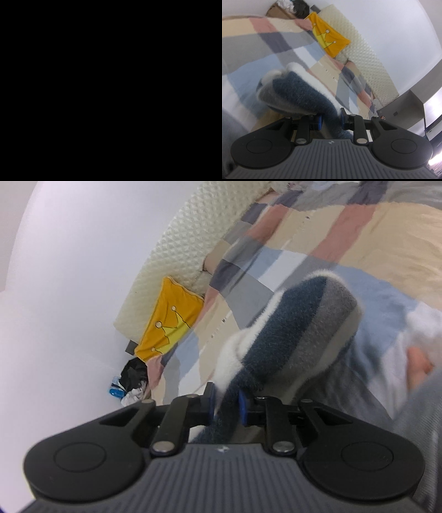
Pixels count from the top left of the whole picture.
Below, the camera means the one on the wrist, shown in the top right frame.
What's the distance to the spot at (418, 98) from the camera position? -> 4.1 feet
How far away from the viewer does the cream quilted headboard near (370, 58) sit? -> 4.6 feet
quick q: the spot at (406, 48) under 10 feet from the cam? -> yes
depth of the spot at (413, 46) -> 4.1 feet
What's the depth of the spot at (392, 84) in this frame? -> 5.0 feet
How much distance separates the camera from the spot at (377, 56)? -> 4.5 feet
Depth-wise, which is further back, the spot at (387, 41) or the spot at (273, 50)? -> the spot at (387, 41)
